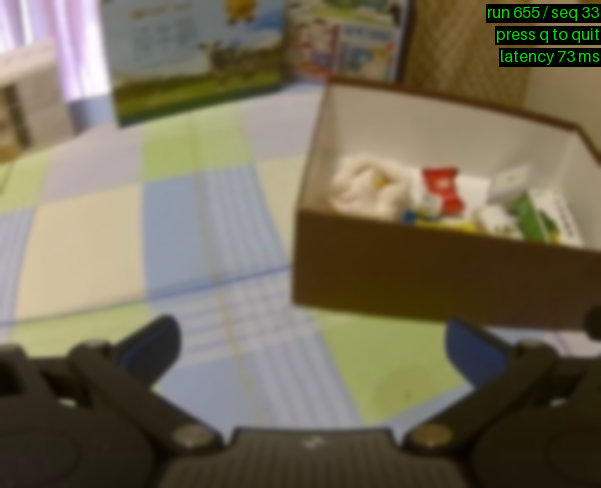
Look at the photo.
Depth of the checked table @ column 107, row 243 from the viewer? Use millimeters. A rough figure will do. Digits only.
407
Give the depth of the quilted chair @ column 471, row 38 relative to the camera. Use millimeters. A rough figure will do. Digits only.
739
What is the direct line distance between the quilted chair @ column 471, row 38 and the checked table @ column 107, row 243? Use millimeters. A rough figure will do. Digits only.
801
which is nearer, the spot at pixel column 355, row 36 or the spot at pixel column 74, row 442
spot at pixel column 74, row 442
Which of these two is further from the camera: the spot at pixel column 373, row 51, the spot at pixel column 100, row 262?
spot at pixel column 373, row 51
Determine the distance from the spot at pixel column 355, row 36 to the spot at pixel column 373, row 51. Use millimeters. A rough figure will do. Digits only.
40
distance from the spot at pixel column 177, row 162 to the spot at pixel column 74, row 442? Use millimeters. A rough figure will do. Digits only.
491
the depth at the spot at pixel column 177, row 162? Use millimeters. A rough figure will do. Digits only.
508
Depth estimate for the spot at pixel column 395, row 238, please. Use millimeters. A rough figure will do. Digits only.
290
